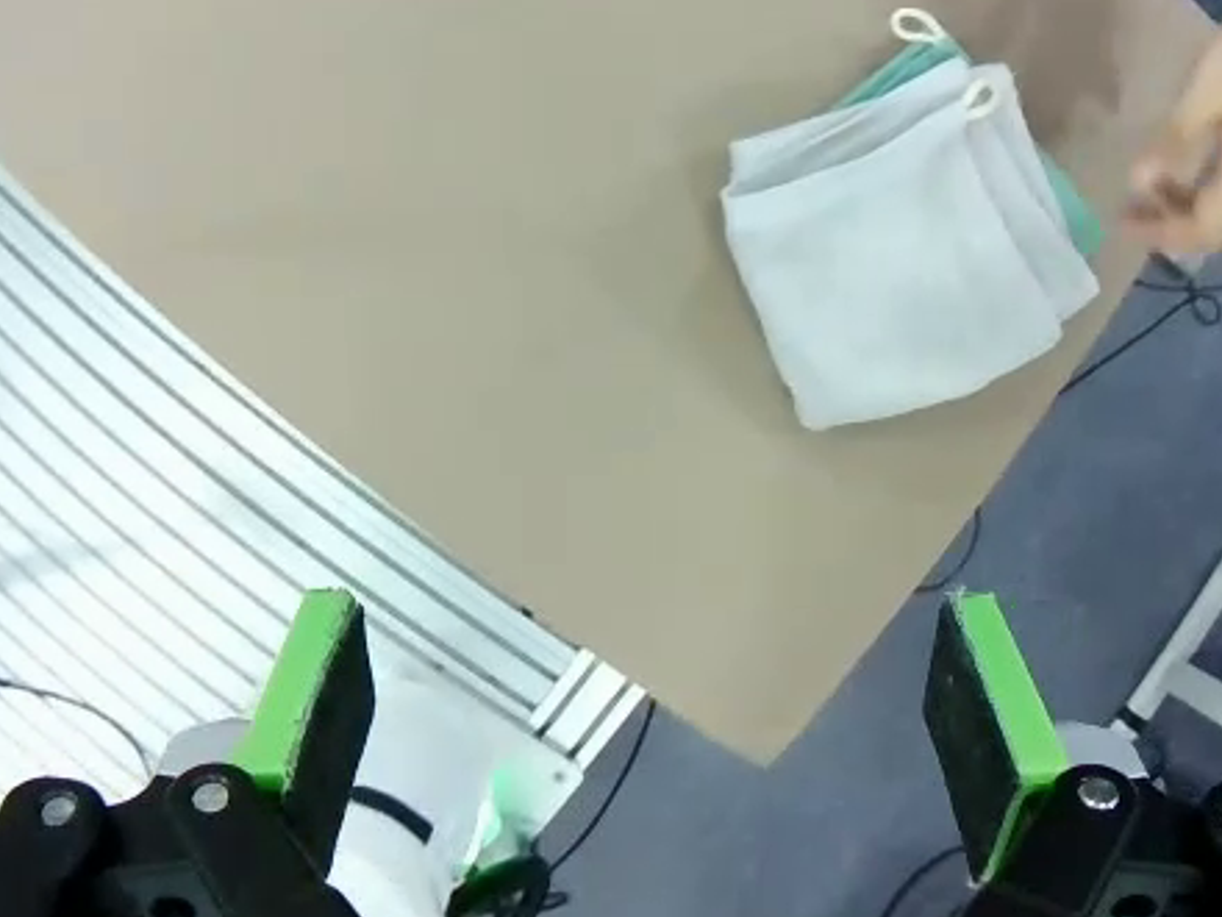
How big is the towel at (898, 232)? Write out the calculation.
Real size ≈ 18.0 cm
Opposite edges: (845, 101), (963, 392)
Apparent size = √((963 - 845)² + (392 - 101)²) = 314 px
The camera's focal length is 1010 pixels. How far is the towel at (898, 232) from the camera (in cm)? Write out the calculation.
Depth = focal length · real size / apparent size = 1010 · 18.0 / 314 = 57.9 cm
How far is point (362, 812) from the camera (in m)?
0.519
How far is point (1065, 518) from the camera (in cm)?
155.7
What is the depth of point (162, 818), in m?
0.087
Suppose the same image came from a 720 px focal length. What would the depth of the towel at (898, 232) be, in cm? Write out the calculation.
Depth = focal length · real size / apparent size = 720 · 18.0 / 314 = 41.3 cm
